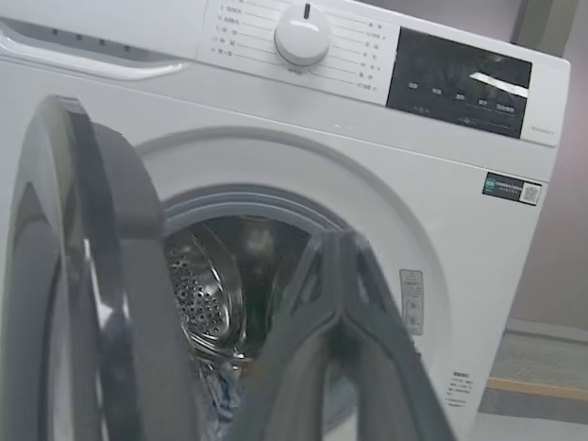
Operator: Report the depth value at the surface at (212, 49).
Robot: 453 mm
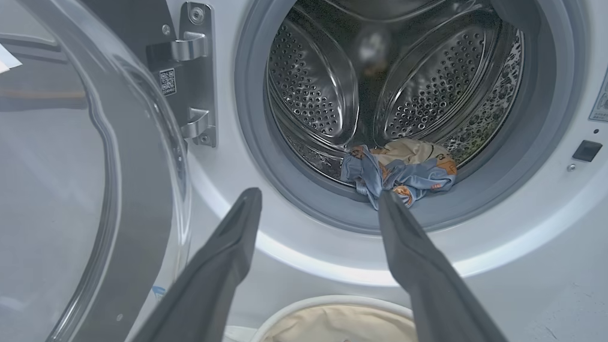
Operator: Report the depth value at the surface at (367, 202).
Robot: 420 mm
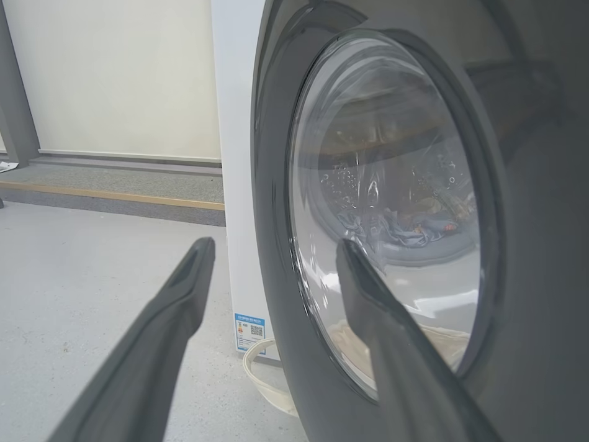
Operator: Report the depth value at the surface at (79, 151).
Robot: 1837 mm
